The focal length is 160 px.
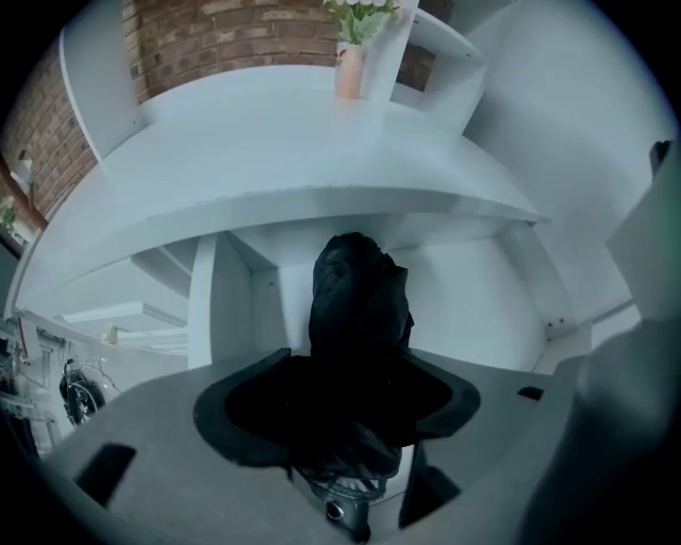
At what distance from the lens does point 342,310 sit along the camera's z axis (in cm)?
9.8

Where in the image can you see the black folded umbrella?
(360, 301)
